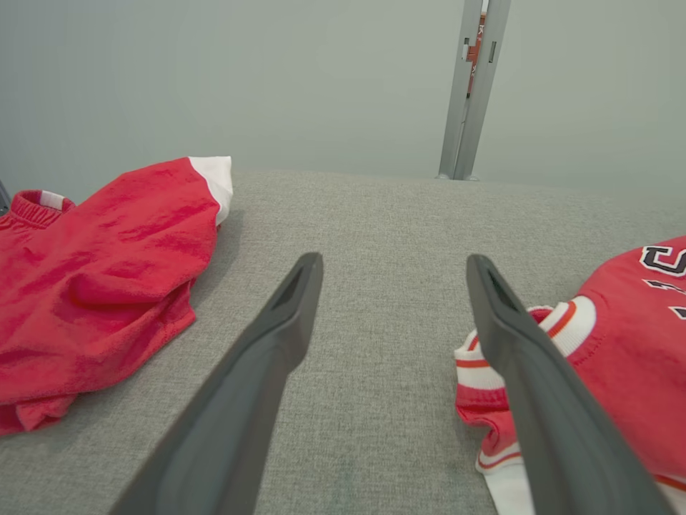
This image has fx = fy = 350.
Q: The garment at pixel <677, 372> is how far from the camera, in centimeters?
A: The depth is 13.5 centimeters.
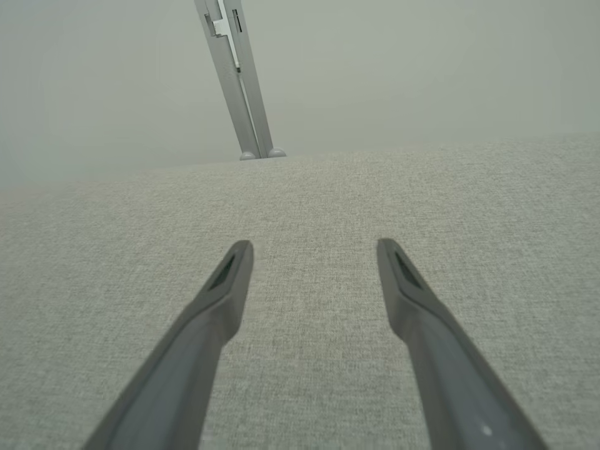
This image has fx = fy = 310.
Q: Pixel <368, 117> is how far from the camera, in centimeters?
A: The depth is 60.7 centimeters.
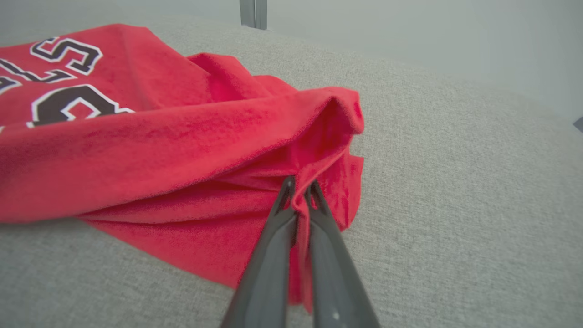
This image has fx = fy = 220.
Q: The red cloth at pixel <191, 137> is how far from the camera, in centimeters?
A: The depth is 11.2 centimeters.
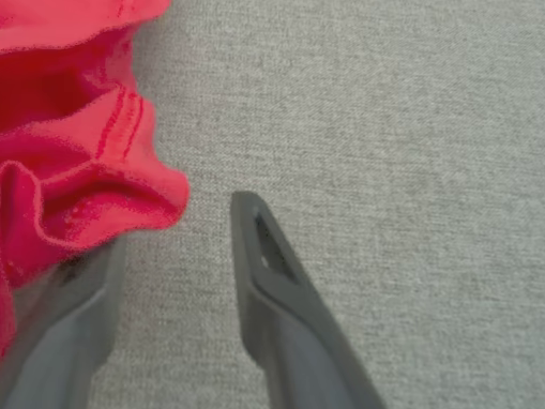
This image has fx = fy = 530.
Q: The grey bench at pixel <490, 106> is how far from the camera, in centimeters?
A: The depth is 19.2 centimeters.
